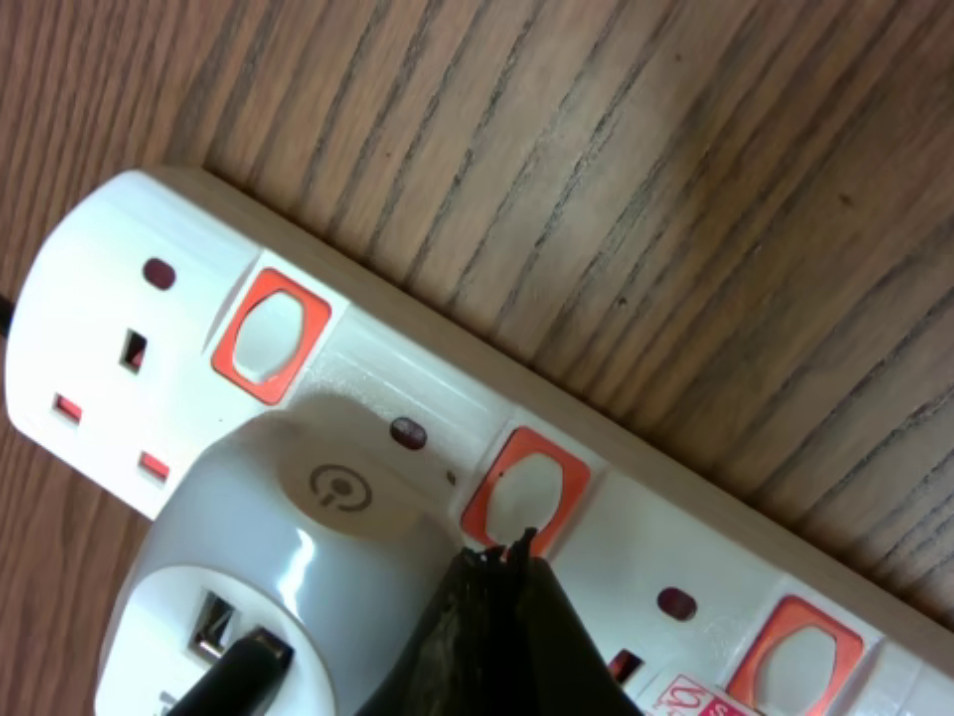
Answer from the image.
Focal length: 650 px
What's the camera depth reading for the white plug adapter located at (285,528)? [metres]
0.084 m
